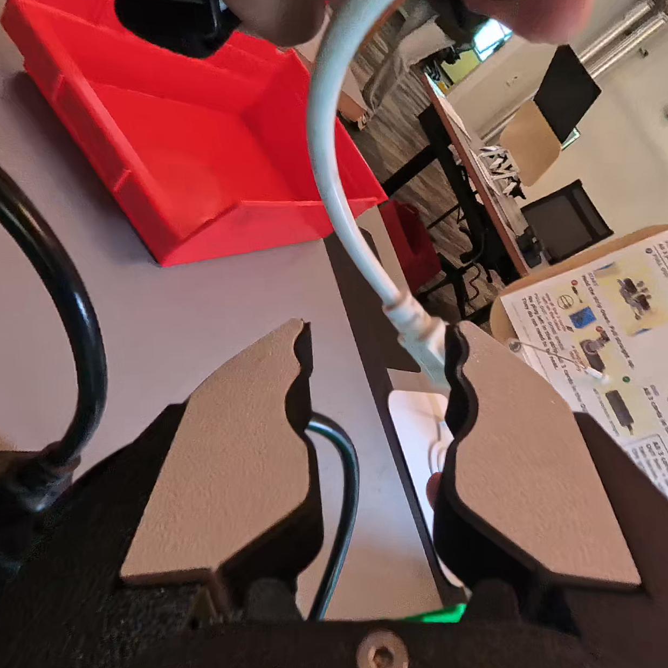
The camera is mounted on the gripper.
the red bin near (180, 150) depth from viewpoint ... 18.4 inches.
the spot at pixel (665, 34) vs the spot at pixel (520, 493) farther ... The spot at pixel (665, 34).
the spot at pixel (160, 432) vs the spot at pixel (5, 169) closest ... The spot at pixel (160, 432).
the red bin near (180, 150) → the spot at pixel (665, 553) length ... 19.8 inches.
